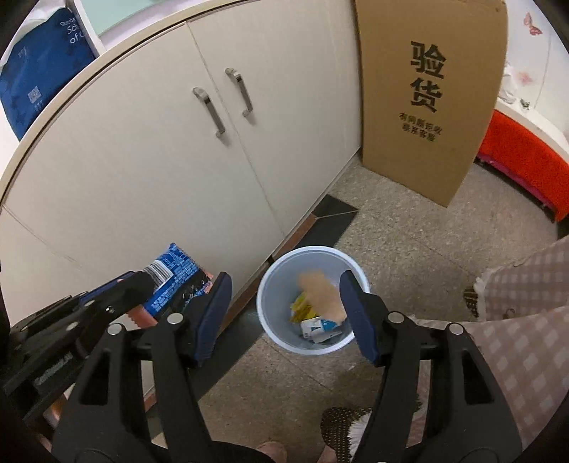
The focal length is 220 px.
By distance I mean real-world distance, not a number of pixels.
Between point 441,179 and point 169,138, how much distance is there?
2.810 feet

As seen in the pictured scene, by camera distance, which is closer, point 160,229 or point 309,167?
point 160,229

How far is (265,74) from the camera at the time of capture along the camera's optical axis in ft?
1.20

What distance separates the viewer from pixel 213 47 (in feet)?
0.84

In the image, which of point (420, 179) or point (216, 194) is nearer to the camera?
point (216, 194)

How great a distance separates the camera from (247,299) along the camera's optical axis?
0.73 meters

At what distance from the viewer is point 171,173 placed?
0.33 meters

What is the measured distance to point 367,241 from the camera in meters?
0.75

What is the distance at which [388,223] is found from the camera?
76.9 centimetres

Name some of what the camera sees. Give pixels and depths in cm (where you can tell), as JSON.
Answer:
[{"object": "pink checked cloth", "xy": [516, 313]}, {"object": "tall cardboard box", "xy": [430, 93], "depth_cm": 46.2}, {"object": "cream cupboard", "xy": [178, 150], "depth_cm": 31.5}, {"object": "red box", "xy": [523, 160]}, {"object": "blurred tan scrap", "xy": [320, 292], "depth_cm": 63.4}]

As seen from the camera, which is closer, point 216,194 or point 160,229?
point 160,229

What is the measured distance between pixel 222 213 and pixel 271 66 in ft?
1.08

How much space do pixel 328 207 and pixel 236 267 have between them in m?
0.45

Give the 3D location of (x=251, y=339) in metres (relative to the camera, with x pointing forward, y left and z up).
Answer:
(0.656, 0.116, -0.406)

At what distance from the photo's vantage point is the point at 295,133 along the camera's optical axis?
52.6 centimetres

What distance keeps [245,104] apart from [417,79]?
1.666 ft

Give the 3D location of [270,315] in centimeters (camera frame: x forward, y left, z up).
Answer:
(49.1, 3.9, -23.0)

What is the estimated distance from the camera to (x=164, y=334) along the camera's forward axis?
61mm
